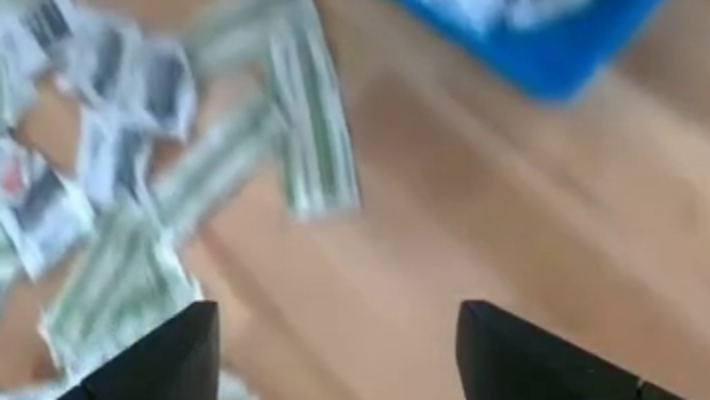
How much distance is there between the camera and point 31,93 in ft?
1.146

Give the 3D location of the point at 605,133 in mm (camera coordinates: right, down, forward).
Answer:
(98, -27, 269)

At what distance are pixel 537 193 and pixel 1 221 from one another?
279mm

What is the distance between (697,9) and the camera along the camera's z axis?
0.267m

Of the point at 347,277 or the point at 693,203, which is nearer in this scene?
the point at 693,203

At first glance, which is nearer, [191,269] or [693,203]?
[693,203]

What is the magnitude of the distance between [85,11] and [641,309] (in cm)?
31.1

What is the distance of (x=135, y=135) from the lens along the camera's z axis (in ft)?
1.068

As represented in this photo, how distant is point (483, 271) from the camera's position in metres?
0.273

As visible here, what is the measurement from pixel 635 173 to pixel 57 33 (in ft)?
0.989

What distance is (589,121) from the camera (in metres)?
0.271

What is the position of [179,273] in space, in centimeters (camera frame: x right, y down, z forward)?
(-8.6, 3.6, 30.8)

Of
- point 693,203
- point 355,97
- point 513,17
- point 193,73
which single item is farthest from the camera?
point 193,73

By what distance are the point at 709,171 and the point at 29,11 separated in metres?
0.351

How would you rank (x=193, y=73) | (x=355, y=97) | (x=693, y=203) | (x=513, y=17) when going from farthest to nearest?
(x=193, y=73) > (x=355, y=97) > (x=513, y=17) > (x=693, y=203)

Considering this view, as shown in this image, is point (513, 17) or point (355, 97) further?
point (355, 97)

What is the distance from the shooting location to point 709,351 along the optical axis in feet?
0.812

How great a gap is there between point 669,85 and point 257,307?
19.4cm

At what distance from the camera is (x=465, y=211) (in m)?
0.279

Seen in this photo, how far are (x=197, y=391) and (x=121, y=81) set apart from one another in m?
0.282

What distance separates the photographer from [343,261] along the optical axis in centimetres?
28.9

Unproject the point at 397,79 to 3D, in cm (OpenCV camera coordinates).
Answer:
(1.8, -5.4, 29.6)

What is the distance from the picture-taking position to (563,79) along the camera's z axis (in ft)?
0.721
